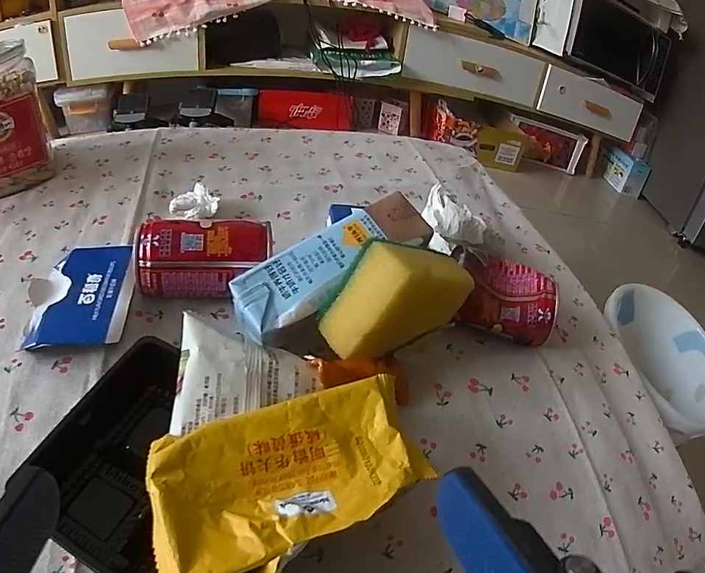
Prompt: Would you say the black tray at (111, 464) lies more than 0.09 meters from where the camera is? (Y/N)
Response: Y.

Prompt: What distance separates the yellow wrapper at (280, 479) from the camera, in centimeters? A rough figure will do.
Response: 17 centimeters.

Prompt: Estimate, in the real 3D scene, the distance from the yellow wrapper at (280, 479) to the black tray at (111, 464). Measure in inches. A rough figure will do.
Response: 4 inches.

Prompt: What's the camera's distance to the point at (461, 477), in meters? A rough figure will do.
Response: 0.10 meters.

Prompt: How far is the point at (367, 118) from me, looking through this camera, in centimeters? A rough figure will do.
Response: 139 centimeters.

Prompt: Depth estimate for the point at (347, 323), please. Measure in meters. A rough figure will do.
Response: 0.23 meters.

